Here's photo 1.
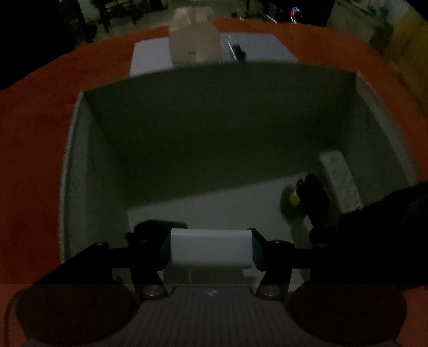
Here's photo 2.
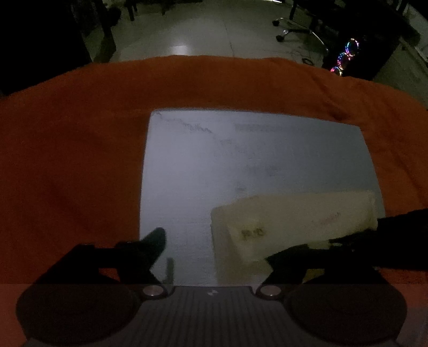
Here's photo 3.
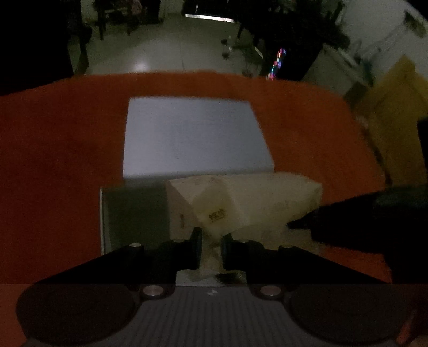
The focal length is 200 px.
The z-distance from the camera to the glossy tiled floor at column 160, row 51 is 159.7 cm.
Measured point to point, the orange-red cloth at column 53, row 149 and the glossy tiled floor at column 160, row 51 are 172.2 cm apart.
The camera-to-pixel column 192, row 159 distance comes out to 43.6 cm.
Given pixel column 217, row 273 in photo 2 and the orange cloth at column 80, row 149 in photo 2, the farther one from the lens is the orange cloth at column 80, row 149 in photo 2.
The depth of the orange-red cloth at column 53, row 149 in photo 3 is 38.2 cm.
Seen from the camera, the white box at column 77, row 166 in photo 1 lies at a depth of 14.2 cm.
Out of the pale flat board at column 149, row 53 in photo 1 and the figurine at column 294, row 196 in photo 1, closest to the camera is the figurine.
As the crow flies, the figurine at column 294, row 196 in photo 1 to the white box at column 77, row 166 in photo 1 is 23.8 cm.
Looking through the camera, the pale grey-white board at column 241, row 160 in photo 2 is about 23.9 cm away.
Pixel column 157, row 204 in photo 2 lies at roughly 21.4 cm from the camera.
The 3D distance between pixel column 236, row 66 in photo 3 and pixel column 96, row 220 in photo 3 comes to 186.8 cm.
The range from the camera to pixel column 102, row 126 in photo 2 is 28.3 cm.
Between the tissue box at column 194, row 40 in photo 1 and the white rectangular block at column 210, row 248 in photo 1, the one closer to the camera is the white rectangular block.
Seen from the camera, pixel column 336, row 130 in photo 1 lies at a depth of 26.9 cm.
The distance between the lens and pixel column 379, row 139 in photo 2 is 32.2 cm.
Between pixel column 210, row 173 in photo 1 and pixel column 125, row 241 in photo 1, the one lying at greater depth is pixel column 210, row 173 in photo 1.
